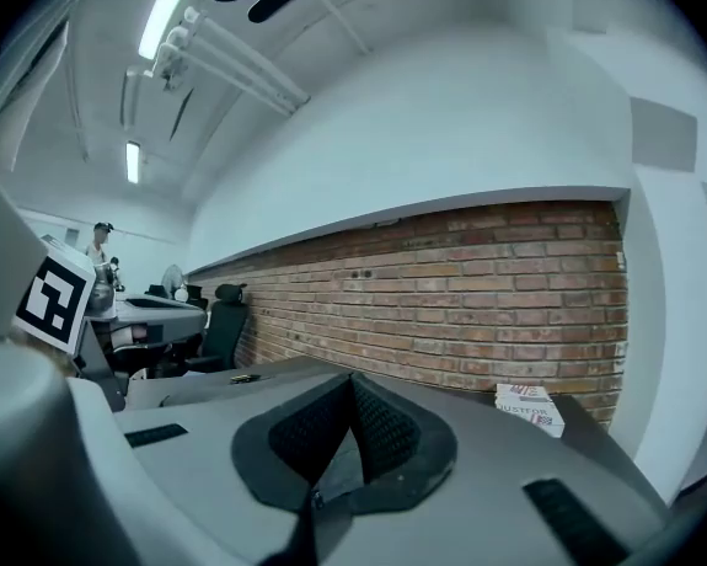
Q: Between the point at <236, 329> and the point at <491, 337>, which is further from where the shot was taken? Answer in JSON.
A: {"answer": "point at <236, 329>"}
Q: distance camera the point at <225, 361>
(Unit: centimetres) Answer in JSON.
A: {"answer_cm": 114}
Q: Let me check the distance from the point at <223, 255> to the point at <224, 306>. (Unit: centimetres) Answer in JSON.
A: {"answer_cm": 58}
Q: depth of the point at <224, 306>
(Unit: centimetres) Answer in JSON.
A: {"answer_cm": 131}
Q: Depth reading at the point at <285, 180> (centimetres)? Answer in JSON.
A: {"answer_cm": 110}
